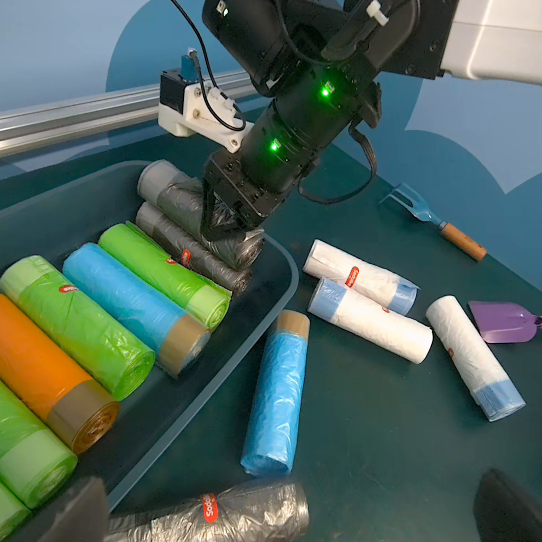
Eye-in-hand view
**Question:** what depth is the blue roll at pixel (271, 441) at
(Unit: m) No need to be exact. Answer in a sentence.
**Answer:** In this image, the depth of the blue roll at pixel (271, 441) is roughly 0.30 metres.

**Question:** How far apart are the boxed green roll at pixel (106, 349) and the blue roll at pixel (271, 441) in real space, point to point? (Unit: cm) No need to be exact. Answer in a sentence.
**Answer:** Between the boxed green roll at pixel (106, 349) and the blue roll at pixel (271, 441), the distance is 15 centimetres.

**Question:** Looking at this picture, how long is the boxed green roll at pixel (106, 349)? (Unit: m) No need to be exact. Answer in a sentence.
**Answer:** Taking its longest dimension, the boxed green roll at pixel (106, 349) measures about 0.15 metres.

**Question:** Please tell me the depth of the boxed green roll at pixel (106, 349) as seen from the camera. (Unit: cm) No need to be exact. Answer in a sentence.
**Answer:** The range from the camera to the boxed green roll at pixel (106, 349) is 29 centimetres.

